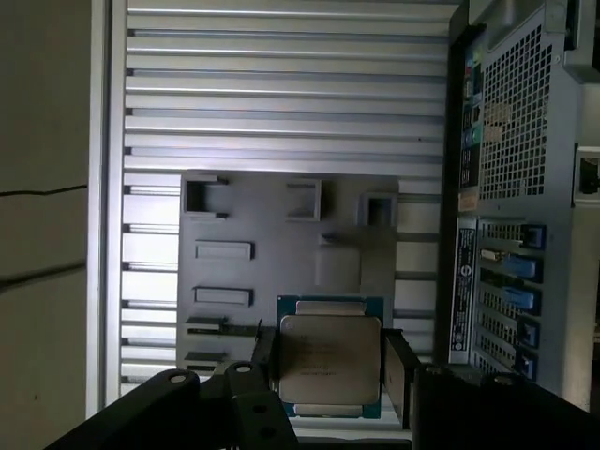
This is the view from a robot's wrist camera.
| the grey plastic fixture plate located at column 273, row 226 depth value | 37 centimetres |
| less depth (the small square silver-faced cpu located at column 328, row 360 vs pixel column 303, row 108) | the small square silver-faced cpu located at column 328, row 360 |
| point-to-point distance the small square silver-faced cpu located at column 328, row 360–the grey plastic fixture plate located at column 273, row 226 | 23 centimetres |
